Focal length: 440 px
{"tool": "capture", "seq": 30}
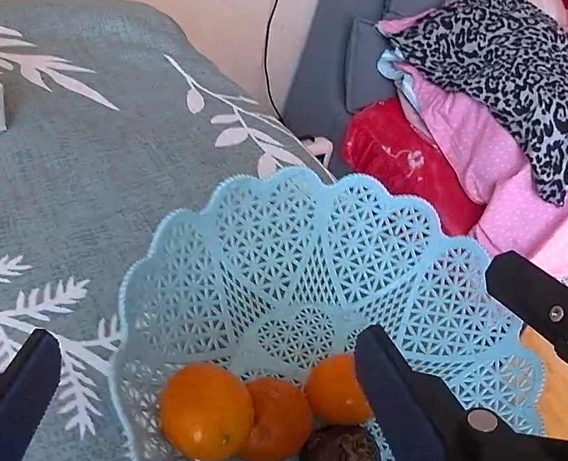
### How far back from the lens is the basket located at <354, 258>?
~26.3 cm

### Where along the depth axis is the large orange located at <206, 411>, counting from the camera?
~14.6 cm

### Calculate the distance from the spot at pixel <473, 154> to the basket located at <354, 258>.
~106.2 cm

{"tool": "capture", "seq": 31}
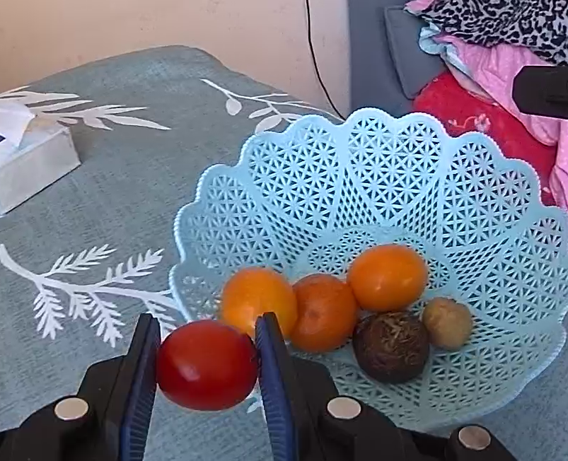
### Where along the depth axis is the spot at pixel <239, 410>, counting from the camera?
~19.8 cm

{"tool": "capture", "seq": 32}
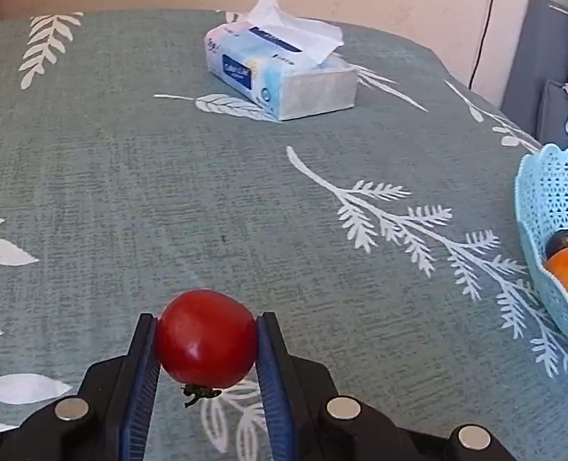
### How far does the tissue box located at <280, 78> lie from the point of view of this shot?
~32.7 cm

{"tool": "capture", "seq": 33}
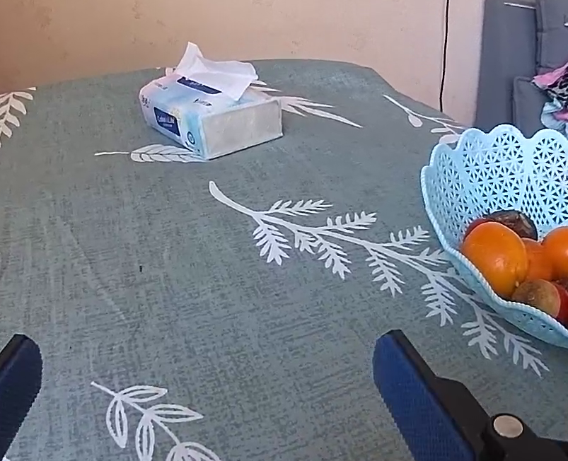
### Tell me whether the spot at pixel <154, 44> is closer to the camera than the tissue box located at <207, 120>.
No

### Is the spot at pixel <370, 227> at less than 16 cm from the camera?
No

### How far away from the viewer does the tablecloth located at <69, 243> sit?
~27.0 cm

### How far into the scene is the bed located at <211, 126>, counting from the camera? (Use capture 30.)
~34.7 cm

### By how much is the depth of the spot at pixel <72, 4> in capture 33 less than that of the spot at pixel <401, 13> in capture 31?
39.2 cm

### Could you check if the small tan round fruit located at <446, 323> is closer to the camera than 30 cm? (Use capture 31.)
Yes

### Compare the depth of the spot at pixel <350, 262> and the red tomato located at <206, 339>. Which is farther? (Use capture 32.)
The spot at pixel <350, 262>

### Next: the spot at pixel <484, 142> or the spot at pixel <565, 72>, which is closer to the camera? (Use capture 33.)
The spot at pixel <484, 142>

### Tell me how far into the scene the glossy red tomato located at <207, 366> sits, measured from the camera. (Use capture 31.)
~9.9 cm

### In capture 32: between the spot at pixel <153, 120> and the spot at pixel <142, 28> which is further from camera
The spot at pixel <142, 28>

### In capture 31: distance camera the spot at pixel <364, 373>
~20.8 cm

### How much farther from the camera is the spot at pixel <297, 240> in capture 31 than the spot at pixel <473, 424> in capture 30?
20.5 cm

